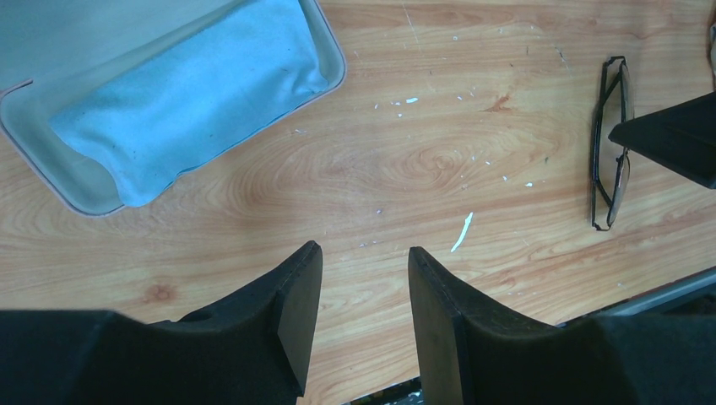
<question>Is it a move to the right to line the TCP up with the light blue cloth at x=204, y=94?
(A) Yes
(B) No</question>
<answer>(B)</answer>
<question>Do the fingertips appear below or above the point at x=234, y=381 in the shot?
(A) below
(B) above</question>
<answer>(B)</answer>
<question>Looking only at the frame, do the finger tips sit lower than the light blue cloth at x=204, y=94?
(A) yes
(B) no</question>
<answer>(A)</answer>
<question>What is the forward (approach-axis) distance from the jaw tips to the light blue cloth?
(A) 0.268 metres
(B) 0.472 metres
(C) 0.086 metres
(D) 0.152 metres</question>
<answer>(C)</answer>
